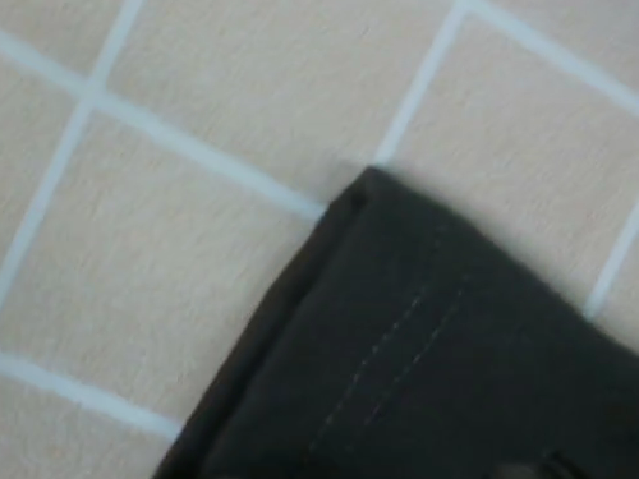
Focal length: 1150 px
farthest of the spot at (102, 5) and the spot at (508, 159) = The spot at (508, 159).
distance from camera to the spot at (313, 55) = 168 mm.
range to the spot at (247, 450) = 171 mm.
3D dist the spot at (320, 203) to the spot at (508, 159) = 31 mm.
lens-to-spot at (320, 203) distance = 172 mm.
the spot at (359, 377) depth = 176 mm.
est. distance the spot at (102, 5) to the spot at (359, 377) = 67 mm.
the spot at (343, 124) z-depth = 172 mm.
